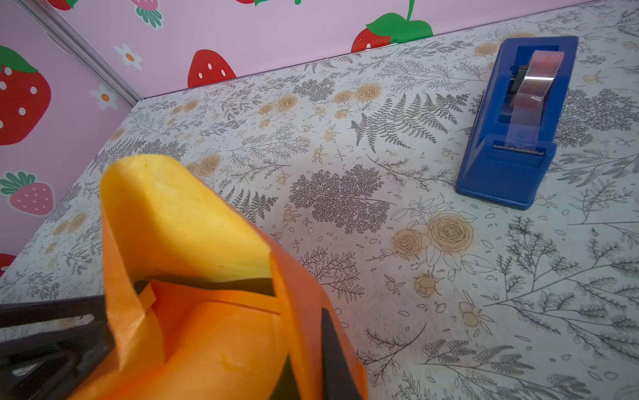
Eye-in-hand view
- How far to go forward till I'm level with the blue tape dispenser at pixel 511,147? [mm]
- 109 millimetres ahead.
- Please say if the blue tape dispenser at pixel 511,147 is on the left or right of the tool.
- From what I can see, right.
